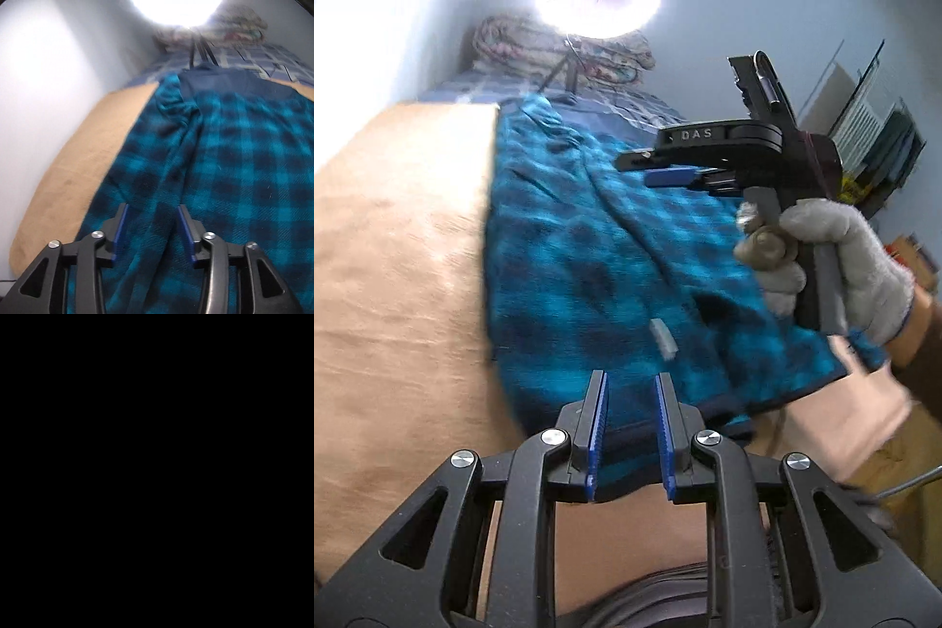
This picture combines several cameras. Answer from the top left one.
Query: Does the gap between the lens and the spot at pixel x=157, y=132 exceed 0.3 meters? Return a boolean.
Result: False
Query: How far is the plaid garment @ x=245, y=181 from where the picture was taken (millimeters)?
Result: 160 millimeters.
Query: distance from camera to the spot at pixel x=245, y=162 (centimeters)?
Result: 17.6 centimeters.
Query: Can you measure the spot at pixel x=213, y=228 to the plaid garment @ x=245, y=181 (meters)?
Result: 0.070 meters.
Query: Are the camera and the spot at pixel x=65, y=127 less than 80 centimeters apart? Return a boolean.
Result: True
